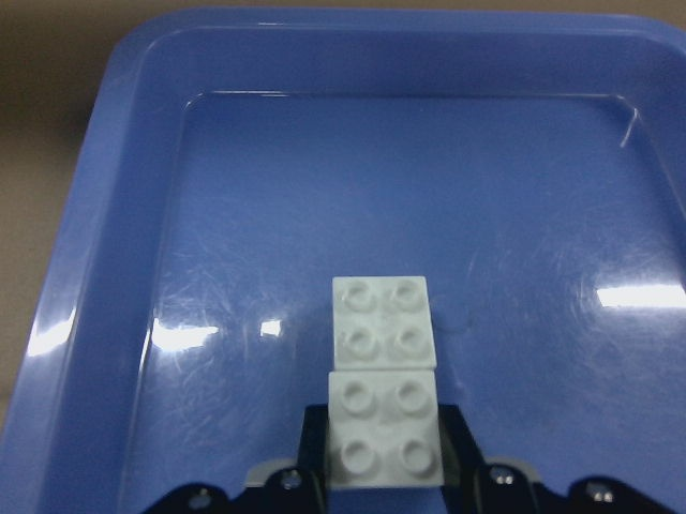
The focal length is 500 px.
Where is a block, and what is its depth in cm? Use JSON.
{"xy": [382, 316], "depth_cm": 16.0}
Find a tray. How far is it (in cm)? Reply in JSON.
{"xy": [272, 152], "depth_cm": 21.9}
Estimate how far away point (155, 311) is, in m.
0.181
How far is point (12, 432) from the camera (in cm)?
13.1
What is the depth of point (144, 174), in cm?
19.4
